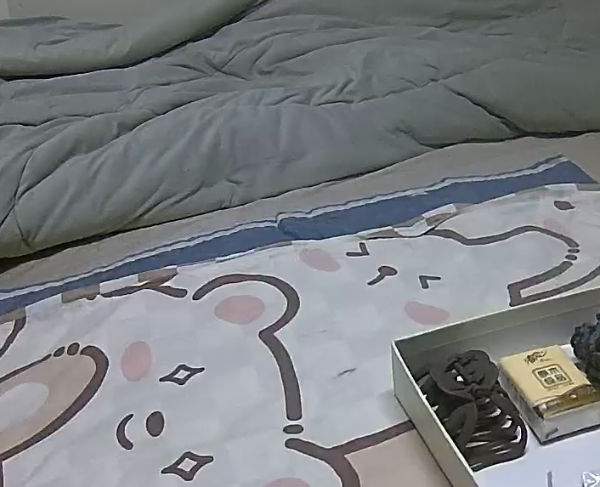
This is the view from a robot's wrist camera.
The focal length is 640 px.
The straight-line distance between the bear blanket at (68, 459) and the point at (103, 445) is 3.1 centimetres.
The straight-line distance between the point at (576, 420) and the point at (596, 382) is 5.4 centimetres.
The straight-line distance between the point at (383, 145) and the point at (123, 31) is 53.7 centimetres.
The straight-line distance between the point at (223, 364) and the point at (424, 59) is 61.9 centimetres.
Seen from the camera, the point at (223, 364) lies at a depth of 52.4 centimetres.
